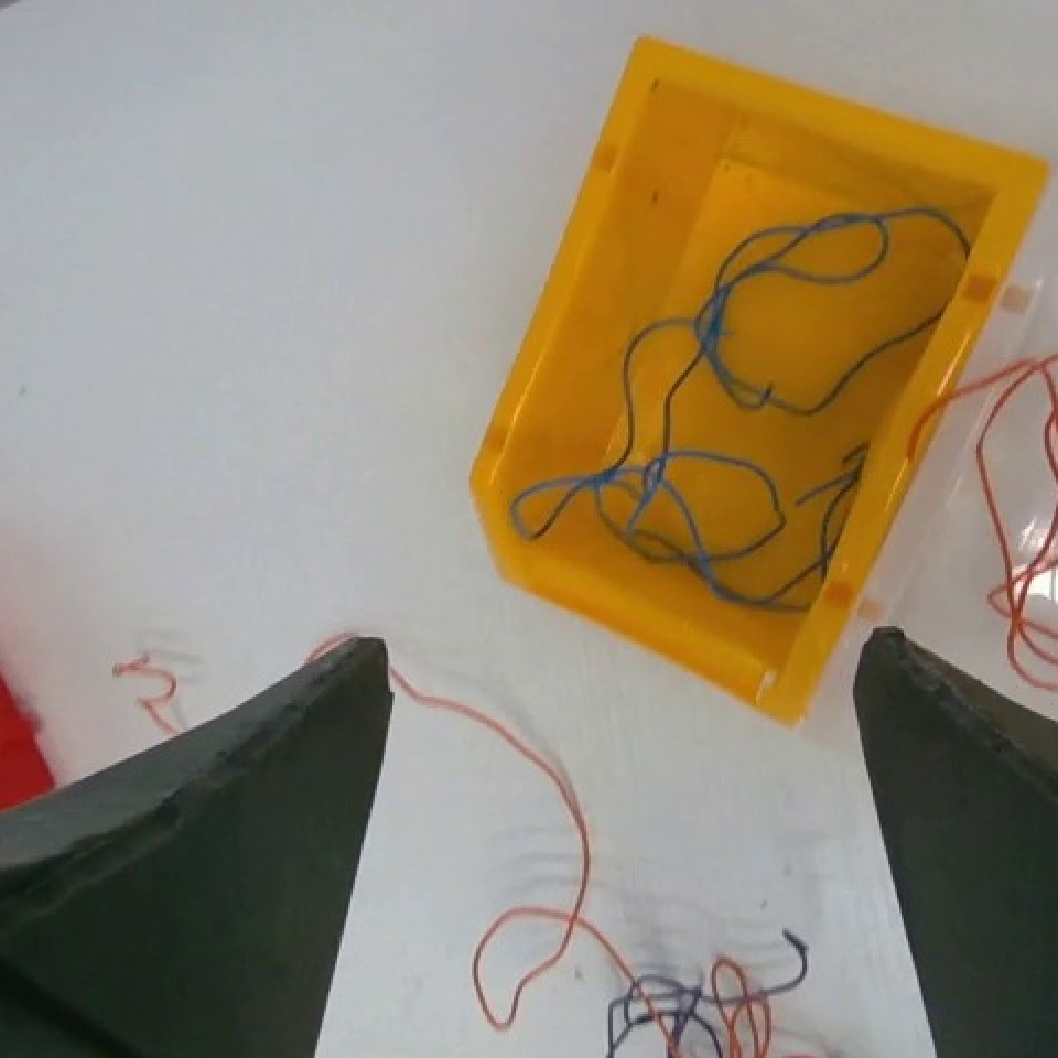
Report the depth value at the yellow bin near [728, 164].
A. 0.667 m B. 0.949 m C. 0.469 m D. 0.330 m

D

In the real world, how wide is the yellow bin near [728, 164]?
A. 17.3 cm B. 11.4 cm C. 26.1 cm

B

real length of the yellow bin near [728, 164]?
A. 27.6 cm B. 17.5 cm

B

